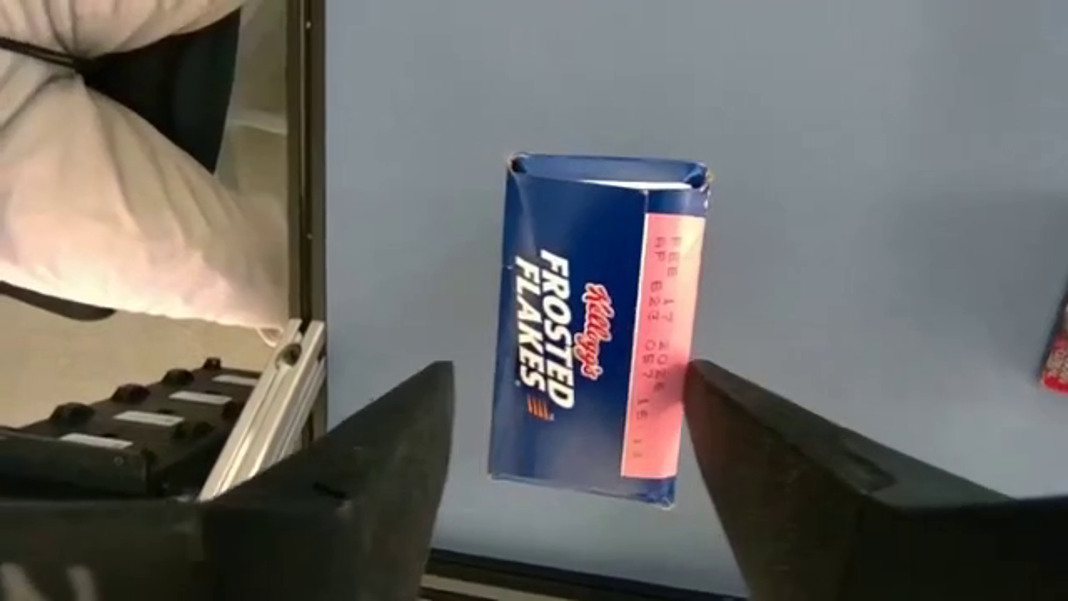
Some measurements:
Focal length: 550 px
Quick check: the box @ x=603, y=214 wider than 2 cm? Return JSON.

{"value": true}

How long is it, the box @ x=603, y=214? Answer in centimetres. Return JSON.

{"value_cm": 7.0}

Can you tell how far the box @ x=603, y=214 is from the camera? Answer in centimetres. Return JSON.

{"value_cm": 10.6}

